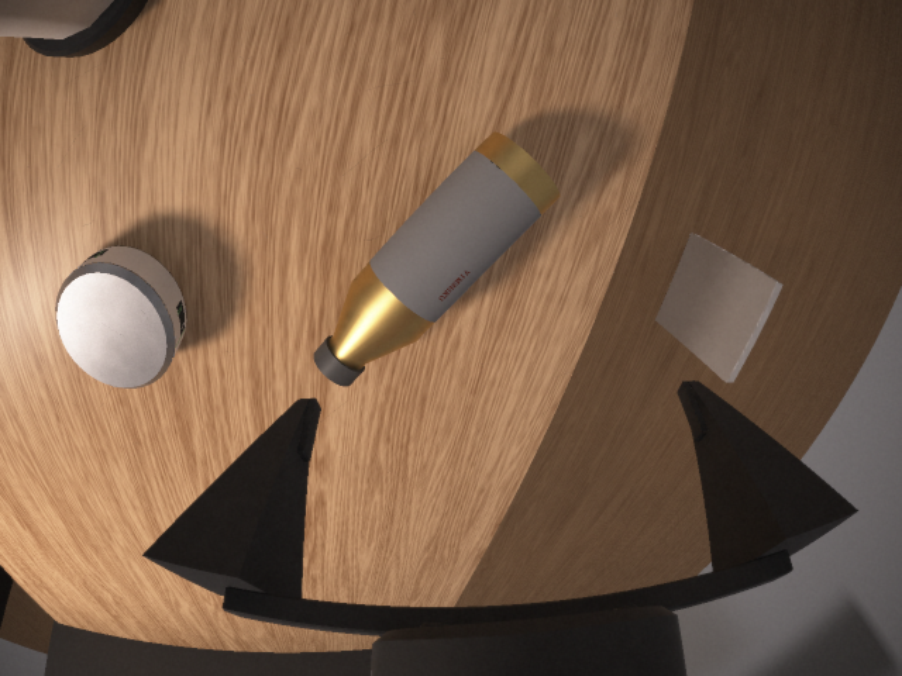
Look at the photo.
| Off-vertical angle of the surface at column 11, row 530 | 90° |
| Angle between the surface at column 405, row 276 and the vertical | 56° |
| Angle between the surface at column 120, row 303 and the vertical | 90° |
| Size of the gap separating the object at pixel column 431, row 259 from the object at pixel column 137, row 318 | 8.4 centimeters |
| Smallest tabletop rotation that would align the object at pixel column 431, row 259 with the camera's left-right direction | 44° |
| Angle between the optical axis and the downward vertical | 36° |
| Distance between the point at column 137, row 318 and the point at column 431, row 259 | 16.7 centimeters |
